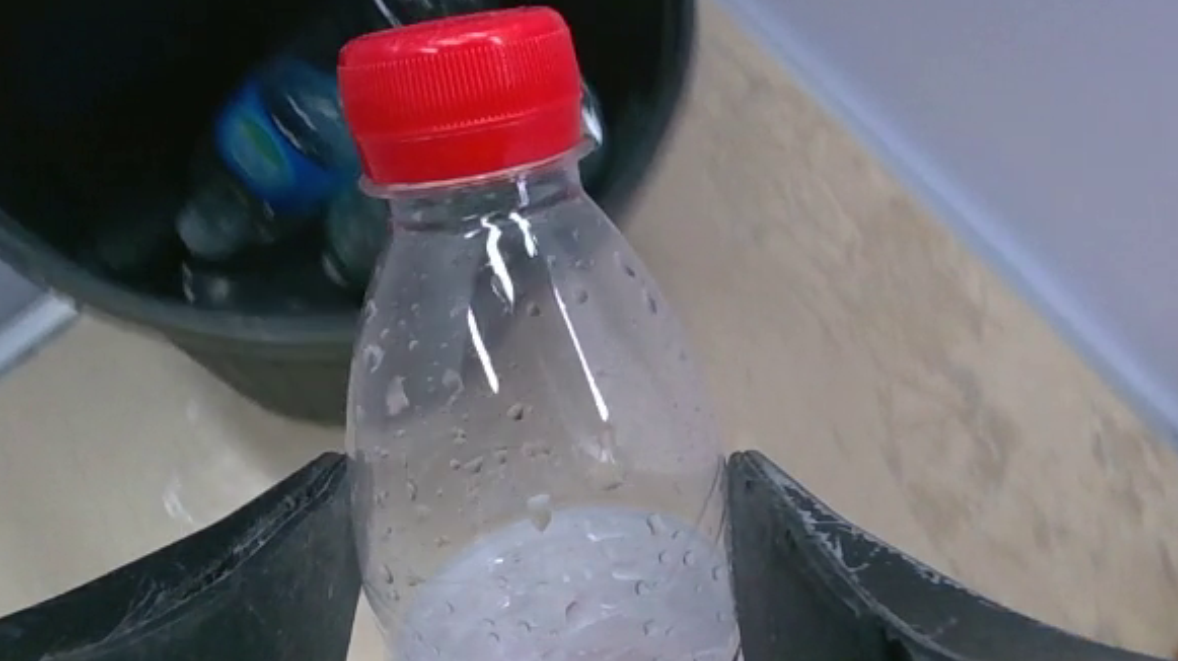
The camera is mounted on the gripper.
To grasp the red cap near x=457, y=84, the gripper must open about 2 centimeters.
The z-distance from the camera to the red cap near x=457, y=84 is 11 centimeters.
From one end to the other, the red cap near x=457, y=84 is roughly 3 centimeters.
